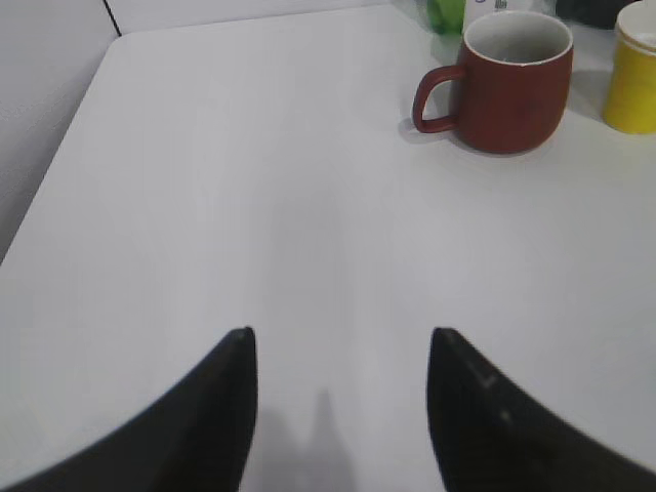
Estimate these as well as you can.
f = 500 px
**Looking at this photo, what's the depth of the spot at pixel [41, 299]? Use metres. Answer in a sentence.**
The distance between the lens and the spot at pixel [41, 299] is 0.359 metres.

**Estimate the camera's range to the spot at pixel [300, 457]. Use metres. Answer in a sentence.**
Looking through the camera, the spot at pixel [300, 457] is about 0.271 metres away.

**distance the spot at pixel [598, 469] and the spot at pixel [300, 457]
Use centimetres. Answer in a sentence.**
The Euclidean distance from the spot at pixel [598, 469] to the spot at pixel [300, 457] measures 23.0 centimetres.

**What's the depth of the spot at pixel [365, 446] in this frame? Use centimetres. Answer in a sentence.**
From where the picture was taken, the spot at pixel [365, 446] is about 27.1 centimetres away.

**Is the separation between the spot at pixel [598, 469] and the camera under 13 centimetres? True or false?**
true

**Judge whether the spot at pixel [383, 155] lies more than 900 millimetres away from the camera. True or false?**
false

